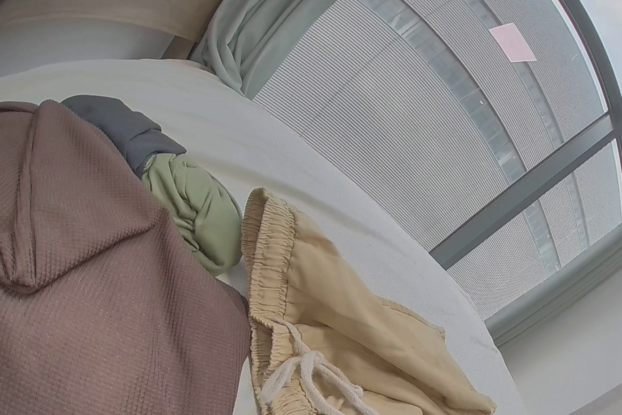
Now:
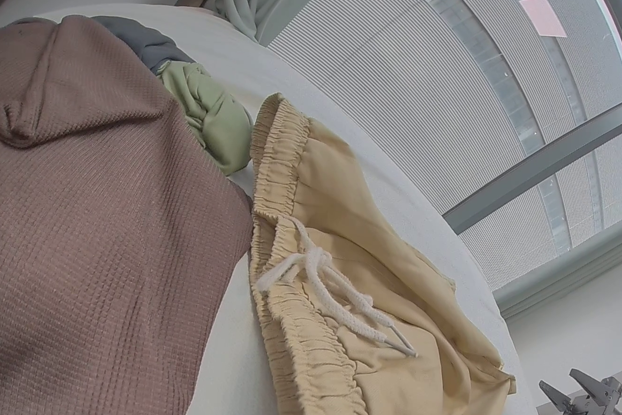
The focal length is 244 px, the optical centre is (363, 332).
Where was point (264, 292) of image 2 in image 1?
[267, 404]
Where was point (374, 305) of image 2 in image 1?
[365, 394]
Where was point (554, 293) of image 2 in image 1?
[547, 314]
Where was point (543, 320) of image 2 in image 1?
[539, 341]
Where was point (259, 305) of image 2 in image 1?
[264, 410]
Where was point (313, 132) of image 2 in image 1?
[298, 232]
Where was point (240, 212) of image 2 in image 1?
[238, 322]
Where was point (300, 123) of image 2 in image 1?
[286, 224]
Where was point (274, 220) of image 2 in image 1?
[269, 328]
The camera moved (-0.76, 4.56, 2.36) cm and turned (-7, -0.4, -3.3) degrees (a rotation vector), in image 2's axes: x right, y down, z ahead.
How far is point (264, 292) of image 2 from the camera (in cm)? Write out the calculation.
In image 1: (267, 404)
Lens distortion: small
Corrected for the turn = (267, 404) rotated by (7, 0.4, 3.3) degrees = (268, 367)
Parallax in y = 367 - 292 = 75 px
Pixels from centre = 367 - 332 = 35 px
Depth = (focal length · move down - pixels from centre · move ahead) / parallax = (244 · 4.56 - 35 · 2.36) / 75 = (1112.64 - 82.6) / 75 = 1030.04 / 75 = 13.7 cm
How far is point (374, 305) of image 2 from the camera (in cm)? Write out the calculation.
In image 1: (365, 394)
Lens distortion: small
Corrected for the turn = (365, 394) rotated by (7, 0.4, 3.3) degrees = (364, 363)
Parallax in y = 363 - 305 = 58 px
Pixels from centre = 363 - 332 = 31 px
Depth = (focal length · move down - pixels from centre · move ahead) / parallax = (244 · 4.56 - 31 · 2.36) / 58 = (1112.64 - 73.16) / 58 = 1039.48 / 58 = 17.9 cm
